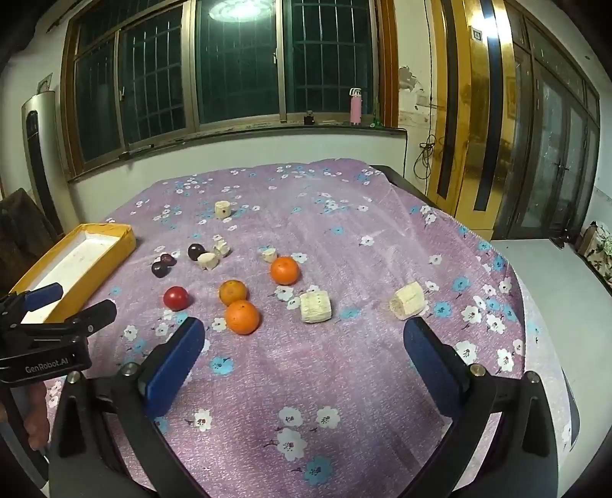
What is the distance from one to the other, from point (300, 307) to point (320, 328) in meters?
0.03

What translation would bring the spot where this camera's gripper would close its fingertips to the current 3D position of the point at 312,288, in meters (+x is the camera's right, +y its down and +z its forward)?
(0.010, 0.004, 0.139)

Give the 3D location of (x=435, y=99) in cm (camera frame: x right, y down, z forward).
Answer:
(81.7, -94.1, 105.2)

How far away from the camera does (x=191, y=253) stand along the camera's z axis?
0.33 meters

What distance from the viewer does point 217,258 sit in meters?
0.33

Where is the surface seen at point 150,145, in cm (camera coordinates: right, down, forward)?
(-101.2, -71.3, 120.7)

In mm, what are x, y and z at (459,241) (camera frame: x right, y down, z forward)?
(214, -16, 270)

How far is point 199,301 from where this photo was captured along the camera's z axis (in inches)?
10.46

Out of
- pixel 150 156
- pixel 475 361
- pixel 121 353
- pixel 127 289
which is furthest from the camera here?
pixel 150 156

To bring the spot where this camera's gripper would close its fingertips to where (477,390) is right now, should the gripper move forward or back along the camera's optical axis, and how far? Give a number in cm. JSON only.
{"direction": "back", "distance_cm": 8.1}

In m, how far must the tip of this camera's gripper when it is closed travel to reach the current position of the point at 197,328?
0.06

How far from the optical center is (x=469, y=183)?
1.04 meters

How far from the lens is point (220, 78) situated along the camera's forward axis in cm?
113.7

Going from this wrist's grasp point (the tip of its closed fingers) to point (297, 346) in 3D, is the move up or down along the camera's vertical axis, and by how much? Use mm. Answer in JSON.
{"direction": "down", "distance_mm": 51}

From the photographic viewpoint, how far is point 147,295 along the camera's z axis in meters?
0.28

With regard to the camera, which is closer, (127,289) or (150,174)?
(127,289)

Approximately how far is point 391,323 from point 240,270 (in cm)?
19.9

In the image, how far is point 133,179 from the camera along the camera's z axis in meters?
1.33

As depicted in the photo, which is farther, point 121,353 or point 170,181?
point 170,181

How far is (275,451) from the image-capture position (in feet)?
0.41

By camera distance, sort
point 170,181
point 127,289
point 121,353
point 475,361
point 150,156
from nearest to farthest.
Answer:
point 475,361 → point 121,353 → point 127,289 → point 170,181 → point 150,156

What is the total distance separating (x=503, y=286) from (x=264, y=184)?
53.4 centimetres

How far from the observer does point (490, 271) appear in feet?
0.71

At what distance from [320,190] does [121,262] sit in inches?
16.42

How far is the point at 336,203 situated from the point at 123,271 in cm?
40.7

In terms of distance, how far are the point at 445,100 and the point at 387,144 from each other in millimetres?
493

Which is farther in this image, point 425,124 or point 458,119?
point 425,124
